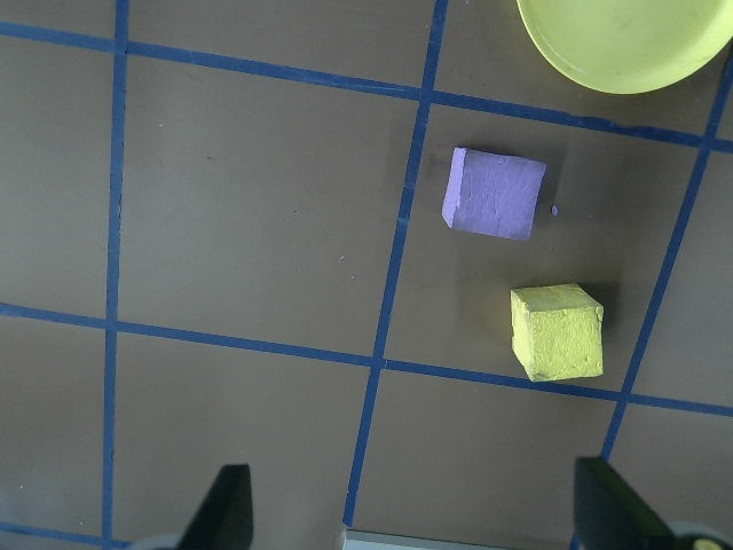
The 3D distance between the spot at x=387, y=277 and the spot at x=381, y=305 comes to 1.0 inches.
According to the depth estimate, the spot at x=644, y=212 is 17.8 inches from the camera.
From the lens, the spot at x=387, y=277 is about 18.5 inches away.
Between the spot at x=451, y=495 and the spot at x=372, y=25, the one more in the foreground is the spot at x=372, y=25.
